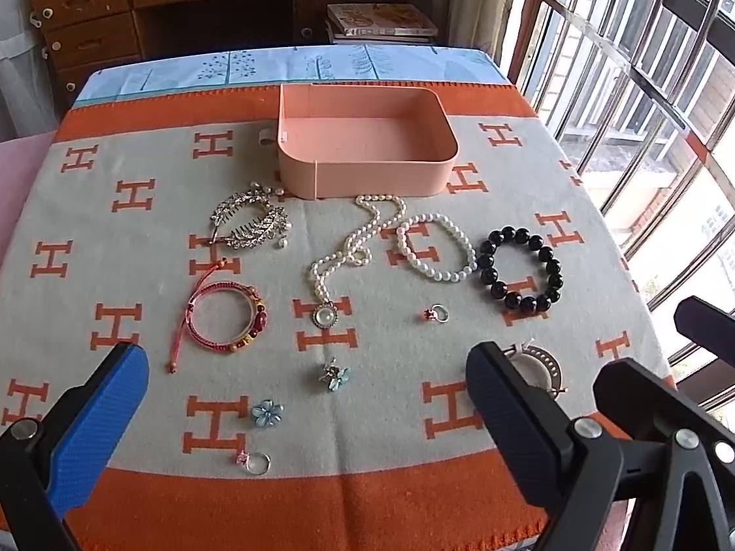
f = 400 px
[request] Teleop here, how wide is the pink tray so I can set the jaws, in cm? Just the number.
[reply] 19.2
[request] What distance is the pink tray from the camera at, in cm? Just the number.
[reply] 44.3
